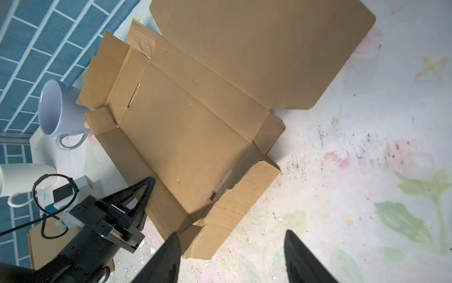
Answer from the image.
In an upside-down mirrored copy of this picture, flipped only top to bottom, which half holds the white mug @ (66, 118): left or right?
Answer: Left.
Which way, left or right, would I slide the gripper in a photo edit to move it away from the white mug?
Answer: Right.
